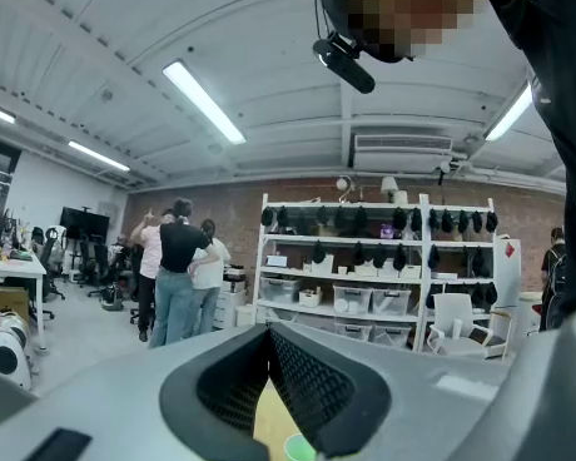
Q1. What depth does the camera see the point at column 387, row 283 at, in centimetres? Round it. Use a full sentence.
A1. The range from the camera to the point at column 387, row 283 is 224 cm.

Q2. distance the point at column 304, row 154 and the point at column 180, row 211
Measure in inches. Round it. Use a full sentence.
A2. The straight-line distance between the point at column 304, row 154 and the point at column 180, row 211 is 88 in.

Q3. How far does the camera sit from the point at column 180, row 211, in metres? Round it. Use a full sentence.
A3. The point at column 180, row 211 sits 1.51 m from the camera.

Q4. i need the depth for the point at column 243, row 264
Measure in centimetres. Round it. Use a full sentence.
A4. From the viewpoint of this photo, the point at column 243, row 264 is 313 cm away.

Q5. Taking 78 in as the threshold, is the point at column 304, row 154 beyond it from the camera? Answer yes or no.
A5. Yes.

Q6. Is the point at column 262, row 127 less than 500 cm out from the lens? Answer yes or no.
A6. Yes.

